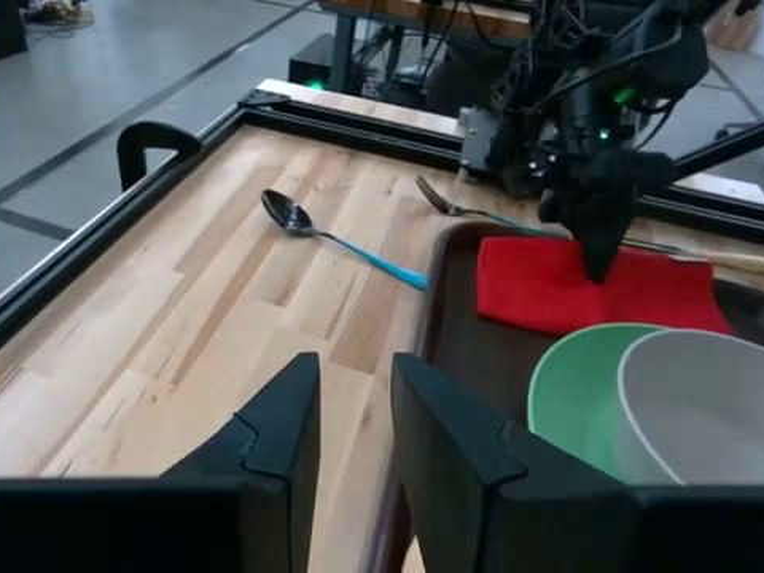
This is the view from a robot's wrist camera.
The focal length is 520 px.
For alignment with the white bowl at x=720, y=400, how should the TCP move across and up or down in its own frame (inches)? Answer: 11.3 in right; 5.8 in down
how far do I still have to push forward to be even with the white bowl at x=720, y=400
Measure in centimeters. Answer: 23.1 cm
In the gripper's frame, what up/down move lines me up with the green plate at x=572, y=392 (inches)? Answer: 5.9 in down
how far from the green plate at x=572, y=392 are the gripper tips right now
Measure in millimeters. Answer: 340 mm
